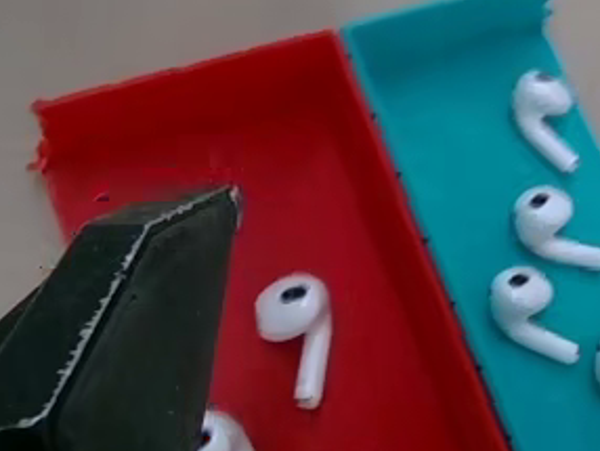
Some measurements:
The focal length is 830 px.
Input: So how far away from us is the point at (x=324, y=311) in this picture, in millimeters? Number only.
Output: 206
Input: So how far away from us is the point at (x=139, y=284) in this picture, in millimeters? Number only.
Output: 74
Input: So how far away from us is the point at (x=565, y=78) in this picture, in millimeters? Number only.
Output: 234
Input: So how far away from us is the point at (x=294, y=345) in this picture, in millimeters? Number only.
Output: 205
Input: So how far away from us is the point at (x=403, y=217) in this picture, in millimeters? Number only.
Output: 204
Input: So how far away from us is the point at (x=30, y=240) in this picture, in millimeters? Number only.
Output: 198
